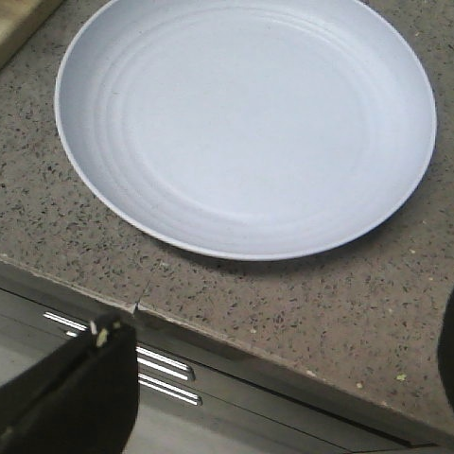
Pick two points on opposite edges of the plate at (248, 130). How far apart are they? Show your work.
Physical size ≈ 21.7 cm
Edges: (59, 130), (435, 130)
Size in the image = 435 − 59 = 376 px
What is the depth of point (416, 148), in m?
0.283
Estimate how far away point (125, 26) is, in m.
0.309
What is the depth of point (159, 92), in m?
0.308
